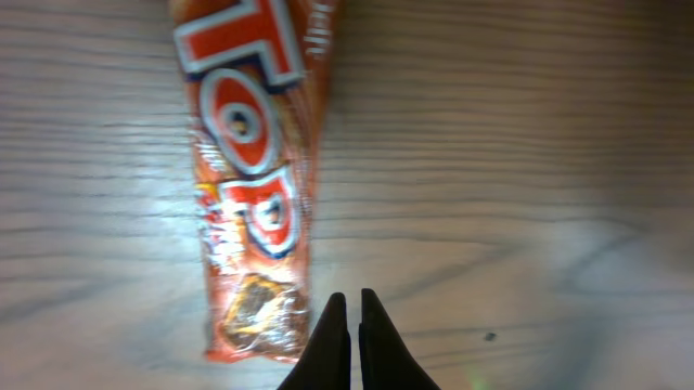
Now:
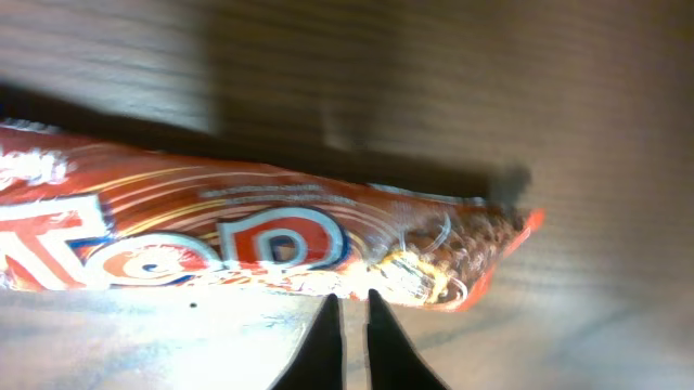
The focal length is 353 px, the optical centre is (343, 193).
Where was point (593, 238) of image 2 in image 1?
[587, 174]
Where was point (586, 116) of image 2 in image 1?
[565, 63]
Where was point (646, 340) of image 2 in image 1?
[651, 268]
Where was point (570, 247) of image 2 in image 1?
[566, 184]
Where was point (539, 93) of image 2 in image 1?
[520, 48]
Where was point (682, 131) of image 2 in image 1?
[659, 68]
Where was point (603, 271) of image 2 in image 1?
[600, 204]
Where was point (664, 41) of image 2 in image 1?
out of view
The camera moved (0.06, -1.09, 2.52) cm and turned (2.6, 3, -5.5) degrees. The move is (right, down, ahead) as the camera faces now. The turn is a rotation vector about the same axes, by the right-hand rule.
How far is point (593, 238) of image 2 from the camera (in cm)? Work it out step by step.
Same point in image 1: (587, 174)
Lens distortion: small
Without the rotation = (587, 174) rotated by (-2.6, -3, 5.5) degrees = (561, 212)
Shift in x = 561 − 593 = -32 px
Pixels from centre = 561 − 343 = 218 px
Depth = (focal length × move right − pixels from centre × move ahead) ÷ shift = (353 × 0.06 − 218 × 2.52) ÷ (-32) = (21.18 − 549.36) ÷ (-32) = -528.18 ÷ (-32) = 16.5 cm
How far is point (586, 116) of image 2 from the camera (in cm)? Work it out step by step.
Same point in image 1: (565, 63)
Lens distortion: small
Without the rotation = (565, 63) rotated by (-2.6, -3, 5.5) degrees = (547, 104)
Shift in x = 547 − 586 = -39 px
Pixels from centre = 547 − 343 = 204 px
Depth = (focal length × move right − pixels from centre × move ahead) ÷ shift = (353 × 0.06 − 204 × 2.52) ÷ (-39) = (21.18 − 514.08) ÷ (-39) = -492.9 ÷ (-39) = 12.6 cm
